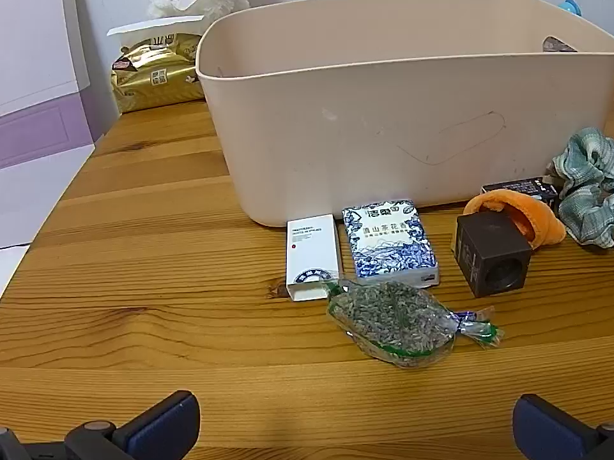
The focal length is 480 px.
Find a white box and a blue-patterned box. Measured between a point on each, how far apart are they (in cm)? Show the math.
White box: pixel (312, 247), depth ~ 29.5 cm
Blue-patterned box: pixel (390, 247), depth ~ 27.7 cm
Offset in the image plane ~ 4.7 cm
Depth offset = 29.5 - 27.7 = 1.8 cm
Total distance = sqrt(offset in the image plane**2 + depth offset**2) = sqrt(4.7**2 + 1.8**2) = 5.0 cm
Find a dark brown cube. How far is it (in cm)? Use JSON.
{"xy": [493, 253], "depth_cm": 25.7}
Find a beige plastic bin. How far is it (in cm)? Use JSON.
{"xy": [426, 97], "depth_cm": 25.7}
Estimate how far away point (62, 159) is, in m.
0.671
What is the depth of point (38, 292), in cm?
30.5
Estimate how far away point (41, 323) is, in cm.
28.3
